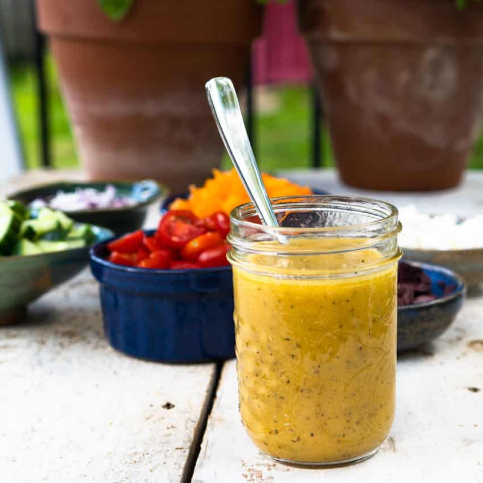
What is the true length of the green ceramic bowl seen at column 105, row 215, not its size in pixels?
4.0 in.

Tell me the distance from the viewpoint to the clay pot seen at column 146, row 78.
41.8 in.

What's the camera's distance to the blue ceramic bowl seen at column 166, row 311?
27.6 in.

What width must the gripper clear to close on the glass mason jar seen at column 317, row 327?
2.7 in.

